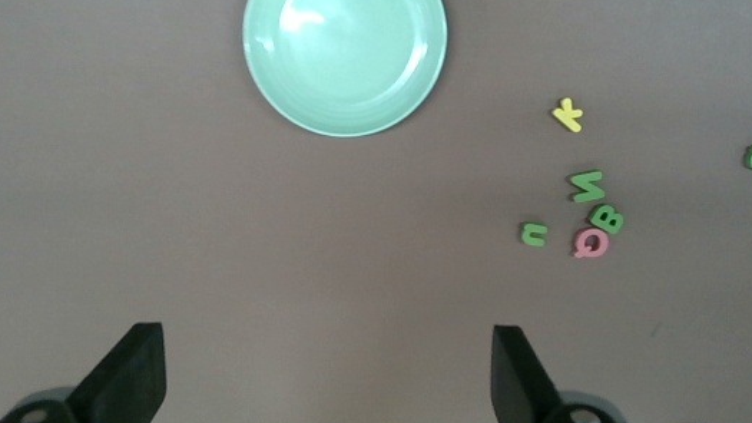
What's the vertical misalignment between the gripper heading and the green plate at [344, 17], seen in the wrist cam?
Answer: Up 0.16 m
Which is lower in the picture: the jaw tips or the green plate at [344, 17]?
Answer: The jaw tips
